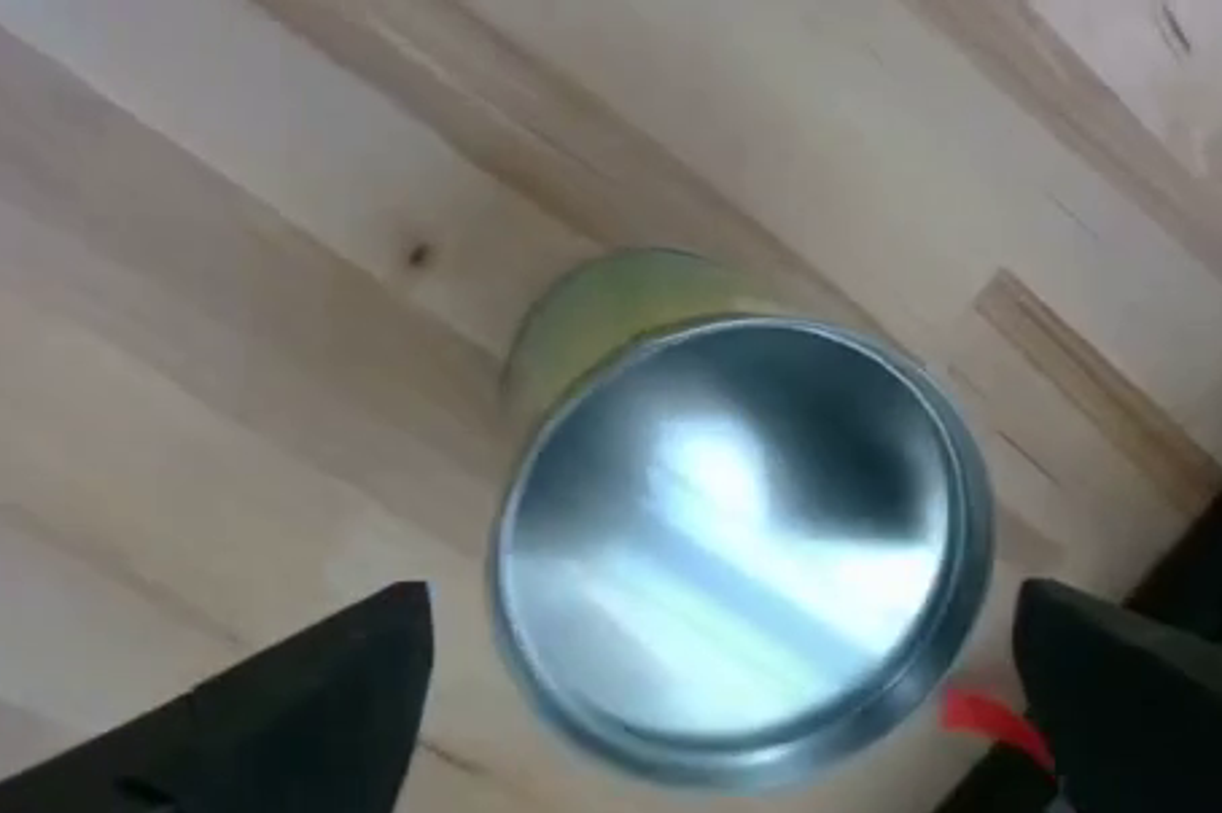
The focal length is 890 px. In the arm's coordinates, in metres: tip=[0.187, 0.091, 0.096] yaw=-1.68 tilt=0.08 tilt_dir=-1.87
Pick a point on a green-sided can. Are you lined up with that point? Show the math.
Green-sided can: at (736, 553)
Where the gripper would land: (732, 575)
Error right in the picture ≈ 0.001 m
Error up in the picture ≈ 0.004 m
Picture right, in the arm's axes = (cos(yaw), sin(yaw)) = (cos(-1.68), sin(-1.68)) = (-0.109, -0.994)
Picture up, in the arm's axes = (-sin(yaw), cos(yaw)) = (0.994, -0.109)
Move = error right · picture right + error up · picture up = 0.001 · (-0.109, -0.994) + 0.004 · (0.994, -0.109) = (0.004, -0.001) m
Goal = tip + move = (0.187, 0.091) + (0.004, -0.001) = (0.191, 0.090) m
Distance to move = √(0.004² + (-0.001)²) = 0.004 m
Lined up (within 0.02 m)? 0.004 < 0.02, so yes
